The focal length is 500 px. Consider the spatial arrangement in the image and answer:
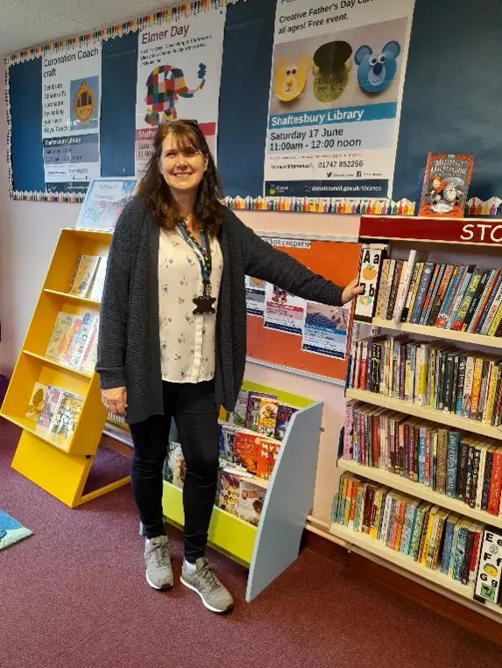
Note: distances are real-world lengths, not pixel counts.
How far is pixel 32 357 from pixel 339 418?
1593 millimetres

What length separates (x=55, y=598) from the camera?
174 centimetres

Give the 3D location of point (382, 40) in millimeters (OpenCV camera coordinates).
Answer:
(432, -964, 1646)

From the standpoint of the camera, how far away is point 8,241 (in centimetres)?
332

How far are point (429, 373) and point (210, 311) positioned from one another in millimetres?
707

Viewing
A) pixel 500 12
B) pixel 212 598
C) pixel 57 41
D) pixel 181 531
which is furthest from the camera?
pixel 57 41

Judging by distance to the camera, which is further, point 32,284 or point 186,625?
point 32,284

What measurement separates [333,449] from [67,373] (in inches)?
53.8

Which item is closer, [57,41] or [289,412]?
[289,412]

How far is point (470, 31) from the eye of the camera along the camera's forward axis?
1486mm

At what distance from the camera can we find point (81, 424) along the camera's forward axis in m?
2.23

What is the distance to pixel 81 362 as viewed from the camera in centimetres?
236

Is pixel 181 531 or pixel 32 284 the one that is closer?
pixel 181 531

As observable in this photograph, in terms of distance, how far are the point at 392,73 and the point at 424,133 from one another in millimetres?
232

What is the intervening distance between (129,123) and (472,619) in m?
2.55

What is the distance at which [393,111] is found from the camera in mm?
1656

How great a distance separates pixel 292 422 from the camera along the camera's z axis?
176 centimetres

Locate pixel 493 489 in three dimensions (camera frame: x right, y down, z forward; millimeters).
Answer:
(706, 454, 1459)

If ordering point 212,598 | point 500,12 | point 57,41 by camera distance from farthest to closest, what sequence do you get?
point 57,41
point 212,598
point 500,12

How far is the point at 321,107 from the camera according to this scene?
1.81 metres

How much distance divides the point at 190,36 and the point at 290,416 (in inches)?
65.5

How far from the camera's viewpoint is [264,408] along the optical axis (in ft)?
6.68

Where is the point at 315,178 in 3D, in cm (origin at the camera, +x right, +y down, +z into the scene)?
(24, -58, 187)
